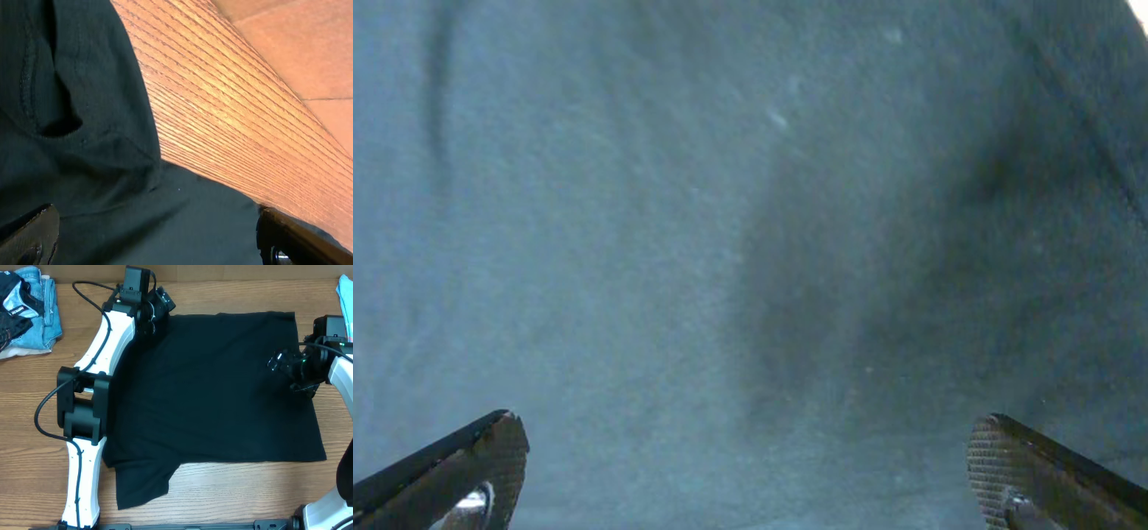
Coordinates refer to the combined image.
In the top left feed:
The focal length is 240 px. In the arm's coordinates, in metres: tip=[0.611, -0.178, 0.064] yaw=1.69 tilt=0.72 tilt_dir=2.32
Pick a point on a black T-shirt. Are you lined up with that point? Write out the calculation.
Black T-shirt: at (13, 147)
Spot straight below the gripper: (98, 182)
Gap right in the picture ≈ -0.044 m
Gap up in the picture ≈ 0.024 m
Picture right, in the arm's axes = (cos(yaw), sin(yaw)) = (cos(1.69), sin(1.69)) = (-0.119, 0.993)
Picture up, in the arm's axes = (-sin(yaw), cos(yaw)) = (-0.993, -0.119)
Move = gap right × picture right + gap up × picture up = -0.044 × (-0.119, 0.993) + 0.024 × (-0.993, -0.119) = (-0.019, -0.047) m
New position = tip + move = (0.611, -0.178) + (-0.019, -0.047) = (0.592, -0.225) m
Length of the move = √((-0.019)² + (-0.047)²) = 0.051 m
Lined up (within 0.02 m)? 0.051 ≥ 0.02, so no
